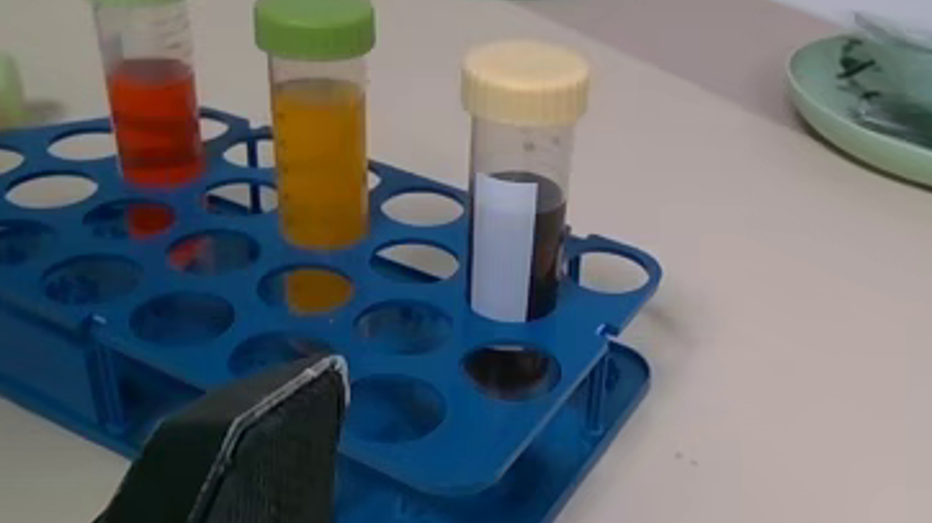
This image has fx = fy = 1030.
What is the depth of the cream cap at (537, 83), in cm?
27.8
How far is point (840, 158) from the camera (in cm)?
53.4
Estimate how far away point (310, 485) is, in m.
0.092
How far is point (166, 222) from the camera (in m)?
0.336
